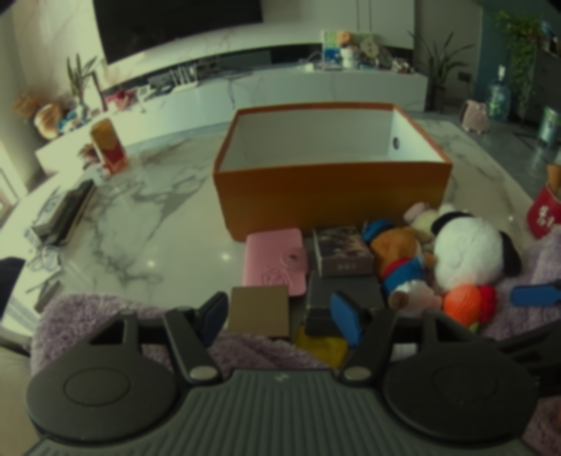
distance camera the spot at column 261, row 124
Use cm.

~45.2 centimetres

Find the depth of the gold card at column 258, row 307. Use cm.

~24.7 centimetres

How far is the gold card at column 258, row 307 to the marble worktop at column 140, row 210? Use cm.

~33.8 centimetres

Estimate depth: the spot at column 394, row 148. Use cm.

~45.4 centimetres

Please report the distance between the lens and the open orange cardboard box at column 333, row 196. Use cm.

~30.9 centimetres

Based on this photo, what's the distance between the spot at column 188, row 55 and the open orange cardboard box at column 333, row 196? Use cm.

~191.8 centimetres

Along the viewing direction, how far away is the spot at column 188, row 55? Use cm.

~152.4 centimetres

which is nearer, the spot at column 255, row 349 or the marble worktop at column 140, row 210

the spot at column 255, row 349

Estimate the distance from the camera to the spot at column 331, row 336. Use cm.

~23.2 centimetres

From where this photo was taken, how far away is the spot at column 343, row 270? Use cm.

~26.8 centimetres

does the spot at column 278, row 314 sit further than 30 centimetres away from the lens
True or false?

false

